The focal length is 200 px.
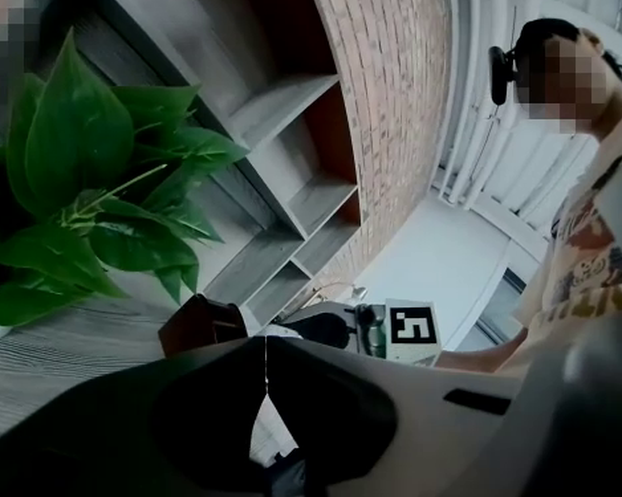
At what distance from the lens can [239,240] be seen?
1.764ft

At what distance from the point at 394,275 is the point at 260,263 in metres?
1.79

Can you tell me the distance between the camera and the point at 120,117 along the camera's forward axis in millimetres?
60

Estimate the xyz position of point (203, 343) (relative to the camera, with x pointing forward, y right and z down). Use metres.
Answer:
(0.250, -0.152, 0.144)

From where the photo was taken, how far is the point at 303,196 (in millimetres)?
583

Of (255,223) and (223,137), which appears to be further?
(255,223)

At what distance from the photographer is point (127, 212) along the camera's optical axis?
8.5 cm

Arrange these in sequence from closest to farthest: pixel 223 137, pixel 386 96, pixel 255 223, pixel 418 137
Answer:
pixel 223 137, pixel 255 223, pixel 386 96, pixel 418 137

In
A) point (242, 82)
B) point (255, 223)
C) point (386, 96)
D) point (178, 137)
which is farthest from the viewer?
point (386, 96)

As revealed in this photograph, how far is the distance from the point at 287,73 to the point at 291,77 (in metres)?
0.03

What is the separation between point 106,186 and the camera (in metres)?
0.08

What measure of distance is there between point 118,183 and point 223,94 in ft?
1.01

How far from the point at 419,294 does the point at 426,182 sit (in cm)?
108.8

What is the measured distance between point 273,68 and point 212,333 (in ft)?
1.62

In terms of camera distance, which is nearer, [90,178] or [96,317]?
[90,178]

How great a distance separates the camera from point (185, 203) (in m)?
0.18

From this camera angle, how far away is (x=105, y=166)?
6.8 cm

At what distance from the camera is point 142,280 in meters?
0.34

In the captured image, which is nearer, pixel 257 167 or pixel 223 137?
pixel 223 137

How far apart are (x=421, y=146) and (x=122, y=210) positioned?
1549 mm

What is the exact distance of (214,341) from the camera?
248mm

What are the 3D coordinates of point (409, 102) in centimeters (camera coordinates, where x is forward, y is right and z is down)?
(78.3, 47.8, -64.9)

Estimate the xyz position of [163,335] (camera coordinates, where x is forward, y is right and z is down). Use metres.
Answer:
(0.273, -0.249, 0.159)
